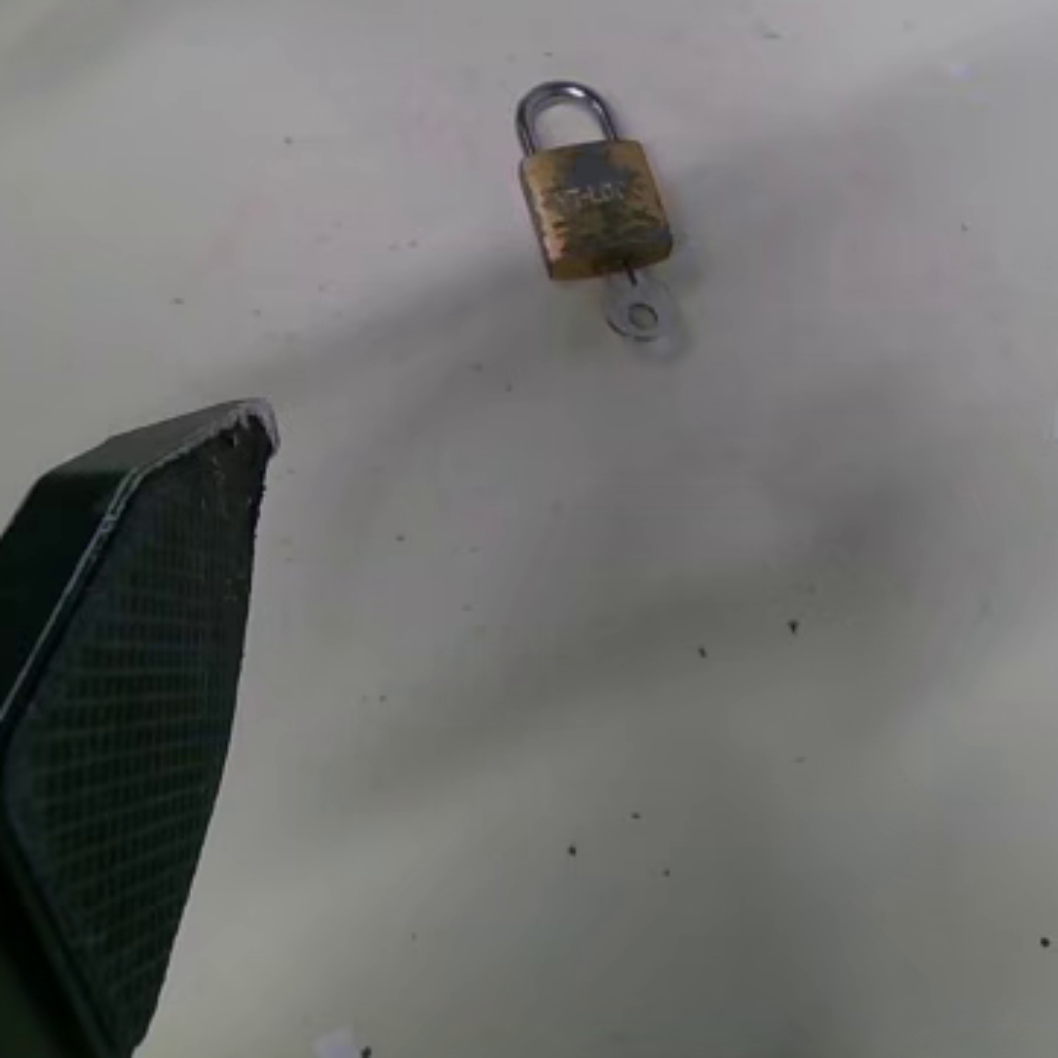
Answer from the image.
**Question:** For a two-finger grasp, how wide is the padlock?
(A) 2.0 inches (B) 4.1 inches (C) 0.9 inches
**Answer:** C

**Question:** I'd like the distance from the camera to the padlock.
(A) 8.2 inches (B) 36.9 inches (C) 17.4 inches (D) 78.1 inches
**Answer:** A

